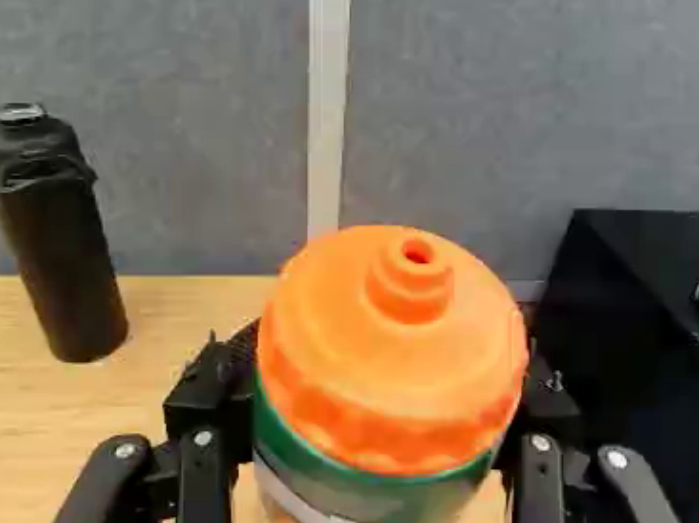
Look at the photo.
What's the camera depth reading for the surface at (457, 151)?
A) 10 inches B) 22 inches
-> B)
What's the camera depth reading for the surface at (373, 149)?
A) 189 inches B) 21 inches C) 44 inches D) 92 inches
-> B)
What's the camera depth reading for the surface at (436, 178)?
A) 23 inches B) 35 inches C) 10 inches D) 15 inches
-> A)
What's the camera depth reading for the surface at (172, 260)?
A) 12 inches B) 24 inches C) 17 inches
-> B)
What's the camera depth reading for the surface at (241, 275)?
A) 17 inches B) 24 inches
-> B)
